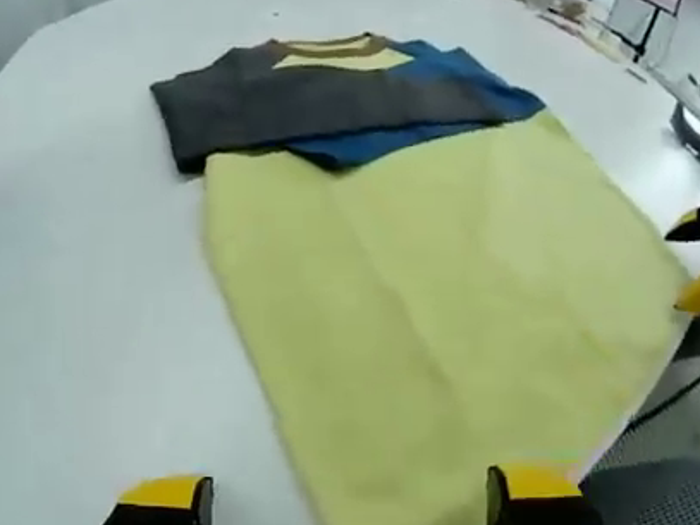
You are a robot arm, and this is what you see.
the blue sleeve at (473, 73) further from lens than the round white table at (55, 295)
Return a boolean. True
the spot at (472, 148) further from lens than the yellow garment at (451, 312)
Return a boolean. True
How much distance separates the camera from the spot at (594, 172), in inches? 11.8 in
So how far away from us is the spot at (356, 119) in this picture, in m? 0.255 m
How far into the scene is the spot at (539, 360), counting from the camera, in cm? 16.8 cm
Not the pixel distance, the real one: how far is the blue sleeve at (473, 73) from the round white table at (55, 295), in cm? 43.7 cm
